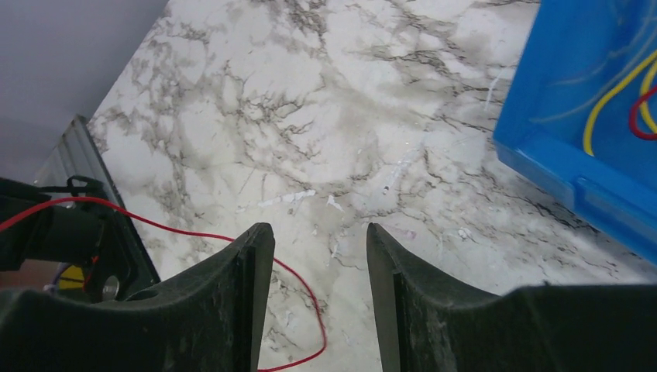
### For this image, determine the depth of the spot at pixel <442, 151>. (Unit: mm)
Around 227 millimetres

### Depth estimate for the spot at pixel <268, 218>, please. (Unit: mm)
Around 288 millimetres

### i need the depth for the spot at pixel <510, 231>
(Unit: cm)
Around 19.2 centimetres

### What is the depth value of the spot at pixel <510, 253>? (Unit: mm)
Around 189 millimetres

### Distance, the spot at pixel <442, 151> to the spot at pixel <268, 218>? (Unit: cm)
Around 15.1 centimetres

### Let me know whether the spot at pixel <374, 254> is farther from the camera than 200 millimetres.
No

